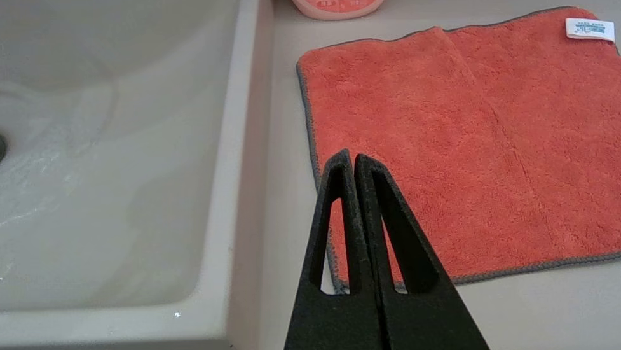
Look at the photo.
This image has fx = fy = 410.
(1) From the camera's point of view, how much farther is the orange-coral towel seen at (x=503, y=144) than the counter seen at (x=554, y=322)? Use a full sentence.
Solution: The front-to-back separation from the counter seen at (x=554, y=322) back to the orange-coral towel seen at (x=503, y=144) is 6.2 cm.
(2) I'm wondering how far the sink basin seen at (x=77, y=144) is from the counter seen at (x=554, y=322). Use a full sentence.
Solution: The Euclidean distance from the counter seen at (x=554, y=322) to the sink basin seen at (x=77, y=144) measures 39.7 cm.
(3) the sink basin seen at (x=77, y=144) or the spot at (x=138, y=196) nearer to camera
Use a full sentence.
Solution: Between the sink basin seen at (x=77, y=144) and the spot at (x=138, y=196), the one that comes first in depth is the spot at (x=138, y=196).
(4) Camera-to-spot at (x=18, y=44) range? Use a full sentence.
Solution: From where the picture was taken, the spot at (x=18, y=44) is about 40.9 cm away.
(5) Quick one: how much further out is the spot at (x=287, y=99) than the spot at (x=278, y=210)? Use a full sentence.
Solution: The distance from the camera to the spot at (x=287, y=99) exceeds that to the spot at (x=278, y=210) by 5.2 cm.
